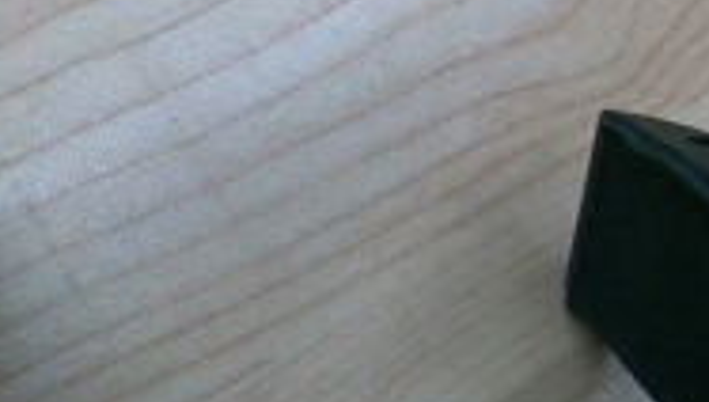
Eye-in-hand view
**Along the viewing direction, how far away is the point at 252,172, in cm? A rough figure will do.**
around 11 centimeters

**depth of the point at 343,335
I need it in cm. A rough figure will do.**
around 10 centimeters

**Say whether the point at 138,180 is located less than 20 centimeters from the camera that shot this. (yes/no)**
yes

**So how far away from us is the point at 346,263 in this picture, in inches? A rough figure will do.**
around 4 inches

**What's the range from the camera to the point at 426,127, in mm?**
around 114 millimeters

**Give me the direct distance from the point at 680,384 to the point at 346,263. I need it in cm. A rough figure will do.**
around 4 centimeters

